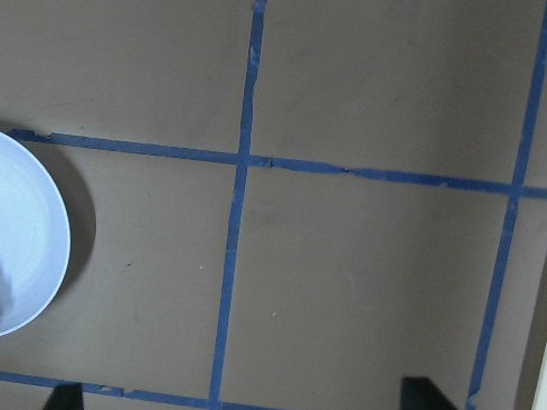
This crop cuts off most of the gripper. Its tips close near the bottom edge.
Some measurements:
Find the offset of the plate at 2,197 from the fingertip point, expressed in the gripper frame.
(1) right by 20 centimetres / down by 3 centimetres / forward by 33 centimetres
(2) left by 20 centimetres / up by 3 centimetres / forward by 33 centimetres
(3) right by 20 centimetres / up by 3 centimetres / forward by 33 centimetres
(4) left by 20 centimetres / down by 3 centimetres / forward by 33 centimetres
2
